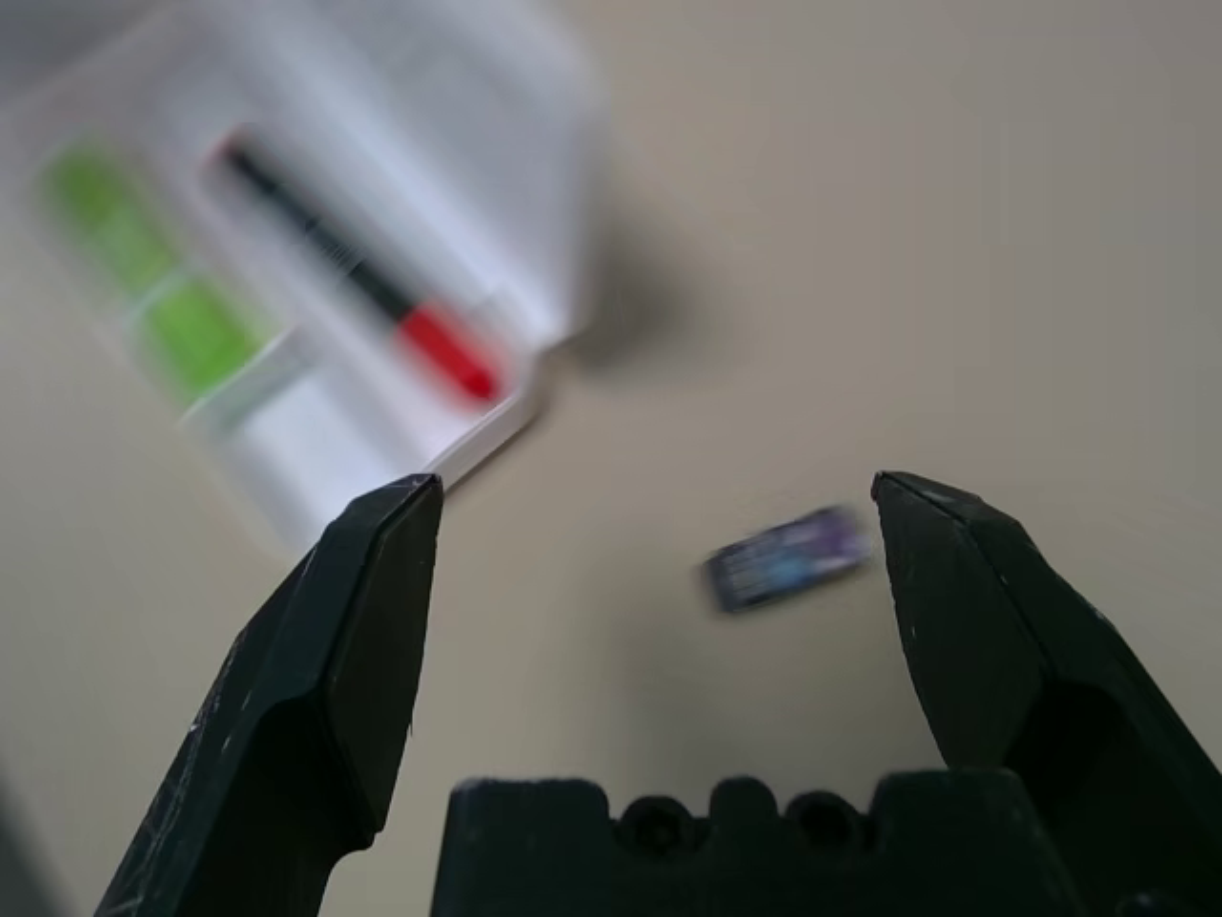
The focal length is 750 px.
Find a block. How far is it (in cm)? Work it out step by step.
Location: (783, 558)
Edge pixels: (774, 528), (800, 594)
Apparent span = √((800 - 774)² + (594 - 528)²) = 71 px
True span ≈ 1.8 cm
Depth = focal length · true span / apparent span = 750 · 1.8 / 71 = 19.0 cm
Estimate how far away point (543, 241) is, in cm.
17.8
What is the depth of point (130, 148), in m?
0.262
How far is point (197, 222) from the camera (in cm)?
24.9
